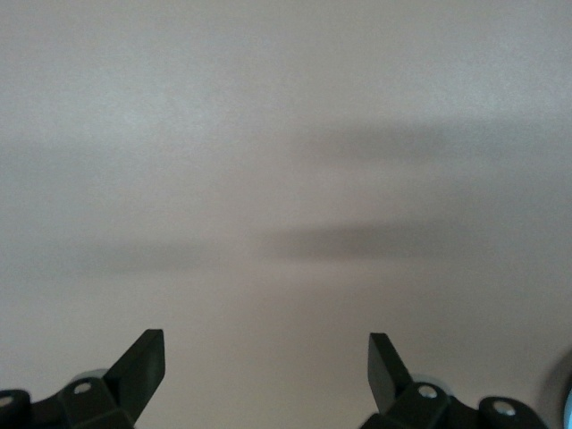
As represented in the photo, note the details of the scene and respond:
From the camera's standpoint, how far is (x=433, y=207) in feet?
1.048

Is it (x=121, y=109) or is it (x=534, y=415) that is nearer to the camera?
(x=534, y=415)

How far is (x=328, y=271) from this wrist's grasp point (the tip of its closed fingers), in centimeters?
17.9

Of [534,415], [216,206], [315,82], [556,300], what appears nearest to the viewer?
[534,415]

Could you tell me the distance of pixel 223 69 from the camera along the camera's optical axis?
0.948 feet

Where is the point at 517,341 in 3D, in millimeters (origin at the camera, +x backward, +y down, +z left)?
(-356, 128, -238)

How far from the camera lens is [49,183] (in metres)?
0.315

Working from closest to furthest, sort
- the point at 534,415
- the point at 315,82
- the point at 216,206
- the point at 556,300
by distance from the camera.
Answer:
the point at 534,415 < the point at 315,82 < the point at 216,206 < the point at 556,300

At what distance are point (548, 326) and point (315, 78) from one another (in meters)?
0.339

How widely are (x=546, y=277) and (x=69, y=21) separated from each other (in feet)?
1.601

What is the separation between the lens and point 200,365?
36.4 cm

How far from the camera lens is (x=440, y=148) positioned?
1.002ft

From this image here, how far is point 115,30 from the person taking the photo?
282mm

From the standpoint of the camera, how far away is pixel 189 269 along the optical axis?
33.6cm

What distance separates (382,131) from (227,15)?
160 millimetres

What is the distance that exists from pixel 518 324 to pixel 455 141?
0.666 feet

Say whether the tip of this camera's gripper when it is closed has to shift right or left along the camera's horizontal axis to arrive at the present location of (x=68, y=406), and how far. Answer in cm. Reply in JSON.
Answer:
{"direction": "left", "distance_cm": 5.4}

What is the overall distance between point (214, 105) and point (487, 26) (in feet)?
0.768

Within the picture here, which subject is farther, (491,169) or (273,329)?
(273,329)

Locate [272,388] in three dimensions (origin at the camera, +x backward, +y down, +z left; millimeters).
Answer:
(-371, 183, 18)

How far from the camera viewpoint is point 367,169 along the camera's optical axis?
310 mm

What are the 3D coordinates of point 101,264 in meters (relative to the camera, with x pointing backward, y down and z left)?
(-0.335, 0.045, 0.183)

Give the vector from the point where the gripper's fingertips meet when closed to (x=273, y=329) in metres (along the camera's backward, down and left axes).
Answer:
(-0.188, 0.051, 0.005)

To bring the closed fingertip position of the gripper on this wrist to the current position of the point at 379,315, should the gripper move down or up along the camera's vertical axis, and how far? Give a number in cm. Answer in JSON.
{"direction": "down", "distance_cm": 3.5}

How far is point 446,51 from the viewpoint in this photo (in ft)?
0.935

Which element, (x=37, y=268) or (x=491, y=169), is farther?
(x=37, y=268)

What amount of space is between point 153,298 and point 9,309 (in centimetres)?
14.8
